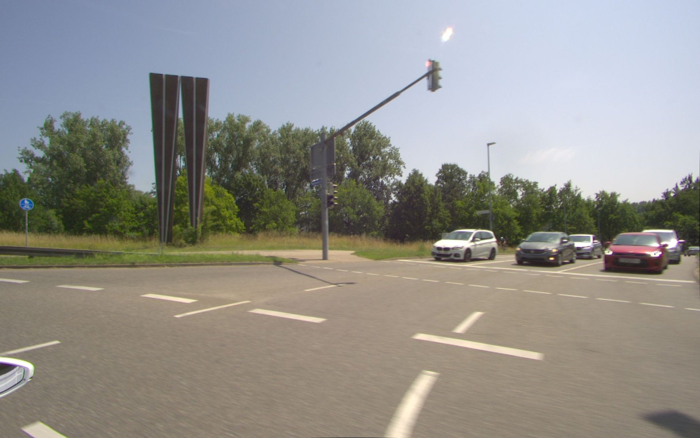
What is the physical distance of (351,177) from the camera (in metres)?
78.7

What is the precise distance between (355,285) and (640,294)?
6564 millimetres

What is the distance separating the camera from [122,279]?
959cm

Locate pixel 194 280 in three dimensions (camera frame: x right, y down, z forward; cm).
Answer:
(-417, 140, 955)

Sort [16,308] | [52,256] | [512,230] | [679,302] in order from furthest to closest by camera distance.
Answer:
[512,230]
[52,256]
[679,302]
[16,308]

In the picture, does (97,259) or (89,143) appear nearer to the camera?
(97,259)

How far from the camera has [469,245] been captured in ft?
57.1

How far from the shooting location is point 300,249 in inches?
872

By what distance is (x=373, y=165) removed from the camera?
7984 cm

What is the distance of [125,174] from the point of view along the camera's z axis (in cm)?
7141

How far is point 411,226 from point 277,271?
6063 centimetres

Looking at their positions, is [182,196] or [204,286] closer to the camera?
[204,286]

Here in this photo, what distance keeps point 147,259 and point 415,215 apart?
54.2 metres

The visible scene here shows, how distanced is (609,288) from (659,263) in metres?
5.12

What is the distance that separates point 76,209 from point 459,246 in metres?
66.7

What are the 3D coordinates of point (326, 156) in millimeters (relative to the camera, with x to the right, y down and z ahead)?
(-1076, -3032, 16337)

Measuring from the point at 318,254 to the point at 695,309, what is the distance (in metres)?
14.0

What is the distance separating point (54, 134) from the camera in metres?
65.6

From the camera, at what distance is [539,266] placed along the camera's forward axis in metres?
15.5

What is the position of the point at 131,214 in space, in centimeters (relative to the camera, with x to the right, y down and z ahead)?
(-3451, -168, 5639)

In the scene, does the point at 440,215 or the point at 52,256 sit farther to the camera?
the point at 440,215

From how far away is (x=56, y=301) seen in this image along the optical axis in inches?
274

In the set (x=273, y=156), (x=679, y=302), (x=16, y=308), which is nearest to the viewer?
(x=16, y=308)
